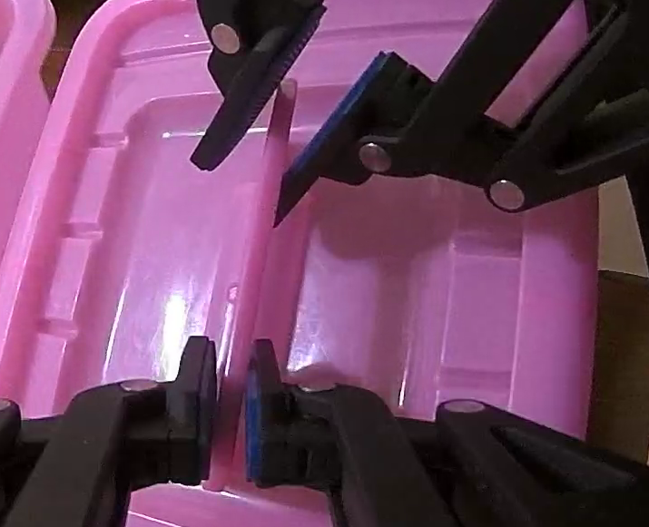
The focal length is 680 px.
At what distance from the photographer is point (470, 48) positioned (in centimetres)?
10.9

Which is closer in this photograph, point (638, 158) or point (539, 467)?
point (539, 467)

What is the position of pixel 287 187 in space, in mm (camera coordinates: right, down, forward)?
(-9, -18, 156)

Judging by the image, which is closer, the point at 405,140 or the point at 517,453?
the point at 517,453

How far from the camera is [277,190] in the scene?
0.155m

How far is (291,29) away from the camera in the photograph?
12.6cm

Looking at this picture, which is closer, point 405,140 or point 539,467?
point 539,467

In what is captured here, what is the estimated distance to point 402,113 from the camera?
0.134 meters

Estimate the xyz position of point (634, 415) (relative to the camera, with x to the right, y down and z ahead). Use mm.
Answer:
(264, 132, 524)

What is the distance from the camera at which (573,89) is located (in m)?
0.104

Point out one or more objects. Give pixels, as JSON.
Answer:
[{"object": "thin ridge", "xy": [263, 241]}]

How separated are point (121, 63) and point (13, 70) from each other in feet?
0.158

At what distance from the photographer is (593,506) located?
0.068m

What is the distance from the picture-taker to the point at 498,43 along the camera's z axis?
106 millimetres

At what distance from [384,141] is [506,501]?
79 millimetres

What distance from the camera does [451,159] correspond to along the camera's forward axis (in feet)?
0.424

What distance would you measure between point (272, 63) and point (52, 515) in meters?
0.095
